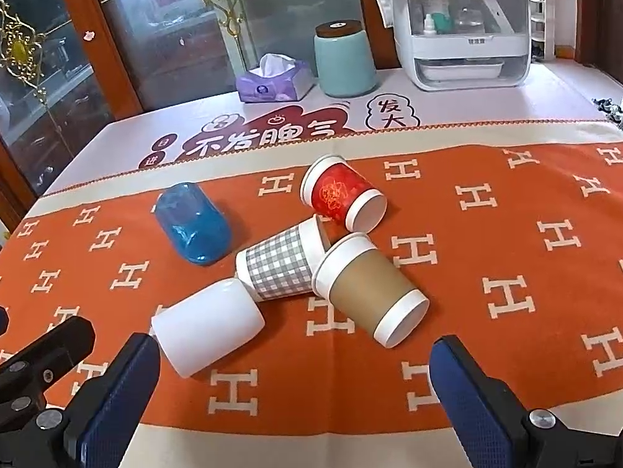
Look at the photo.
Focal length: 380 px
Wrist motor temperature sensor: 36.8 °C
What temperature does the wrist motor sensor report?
The wrist motor sensor reports a temperature of 36.8 °C.

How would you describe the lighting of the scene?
Bright and fairly even

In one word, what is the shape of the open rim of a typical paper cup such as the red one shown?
Circular

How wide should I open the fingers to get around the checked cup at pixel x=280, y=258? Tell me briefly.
Something like 3.3 inches.

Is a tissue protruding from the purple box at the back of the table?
Yes, it is.

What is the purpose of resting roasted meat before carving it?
To help it retain its juices

